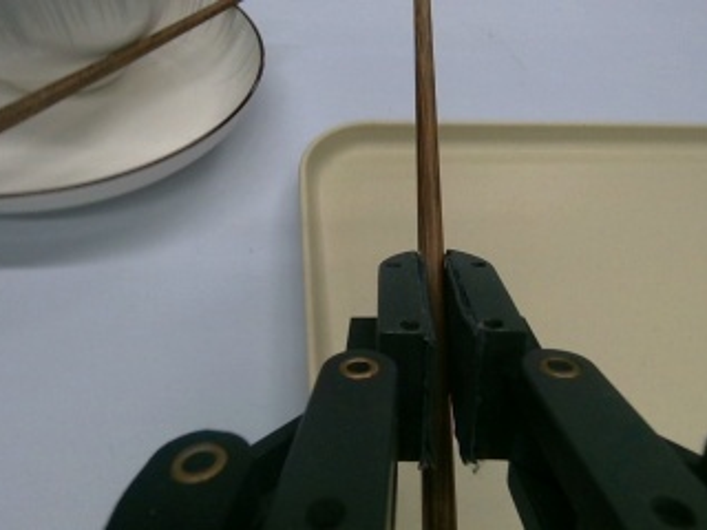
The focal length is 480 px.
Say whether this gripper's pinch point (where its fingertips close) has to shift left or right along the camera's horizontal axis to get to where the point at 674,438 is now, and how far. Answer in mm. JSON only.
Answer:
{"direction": "right", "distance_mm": 94}

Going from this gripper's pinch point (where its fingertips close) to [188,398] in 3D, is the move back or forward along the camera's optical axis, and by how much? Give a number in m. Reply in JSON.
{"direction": "forward", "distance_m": 0.046}

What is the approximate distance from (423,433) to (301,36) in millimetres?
284

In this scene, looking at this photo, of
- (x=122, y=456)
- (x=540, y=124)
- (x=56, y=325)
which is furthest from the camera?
(x=540, y=124)

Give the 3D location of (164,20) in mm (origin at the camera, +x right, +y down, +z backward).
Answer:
(-89, -116, -232)

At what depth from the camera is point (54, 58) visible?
0.200m

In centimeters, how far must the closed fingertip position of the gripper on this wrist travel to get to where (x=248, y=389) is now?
7.8

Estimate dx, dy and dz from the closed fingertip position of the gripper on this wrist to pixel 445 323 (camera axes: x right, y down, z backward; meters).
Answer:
(0.001, 0.004, 0.021)

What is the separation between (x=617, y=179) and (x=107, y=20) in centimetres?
24.4

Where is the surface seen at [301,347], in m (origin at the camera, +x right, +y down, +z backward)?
(-0.018, 0.029, -0.172)

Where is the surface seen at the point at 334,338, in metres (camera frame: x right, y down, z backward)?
(-0.006, 0.026, -0.173)

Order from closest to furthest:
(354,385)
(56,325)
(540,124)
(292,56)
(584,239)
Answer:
(354,385) < (56,325) < (584,239) < (540,124) < (292,56)

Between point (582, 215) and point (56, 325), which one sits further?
point (582, 215)

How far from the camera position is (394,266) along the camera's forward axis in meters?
0.097

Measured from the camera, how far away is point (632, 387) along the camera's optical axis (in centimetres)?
16.7

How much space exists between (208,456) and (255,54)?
0.720 feet

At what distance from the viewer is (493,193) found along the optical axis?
223mm

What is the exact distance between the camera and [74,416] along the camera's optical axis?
0.153 m

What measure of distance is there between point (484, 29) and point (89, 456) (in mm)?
330

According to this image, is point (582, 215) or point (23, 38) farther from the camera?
point (582, 215)

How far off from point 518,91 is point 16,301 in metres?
0.269

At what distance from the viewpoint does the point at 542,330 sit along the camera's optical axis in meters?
0.180

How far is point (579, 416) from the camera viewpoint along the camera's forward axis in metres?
0.058

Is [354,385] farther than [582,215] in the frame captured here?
No

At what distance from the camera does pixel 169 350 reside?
0.169 meters

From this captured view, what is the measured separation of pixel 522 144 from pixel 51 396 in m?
0.228

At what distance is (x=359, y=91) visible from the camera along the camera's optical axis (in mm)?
270
